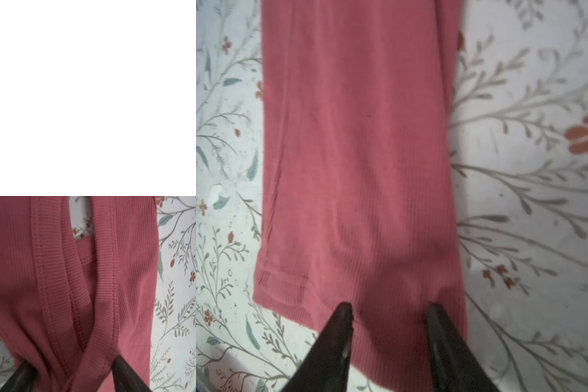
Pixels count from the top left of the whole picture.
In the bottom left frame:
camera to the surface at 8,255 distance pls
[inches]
2.8
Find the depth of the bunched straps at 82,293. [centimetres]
9.6
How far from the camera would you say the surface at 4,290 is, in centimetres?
7.3
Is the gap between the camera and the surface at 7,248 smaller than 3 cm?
no
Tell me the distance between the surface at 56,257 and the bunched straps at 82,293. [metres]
0.030
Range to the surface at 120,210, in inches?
4.4
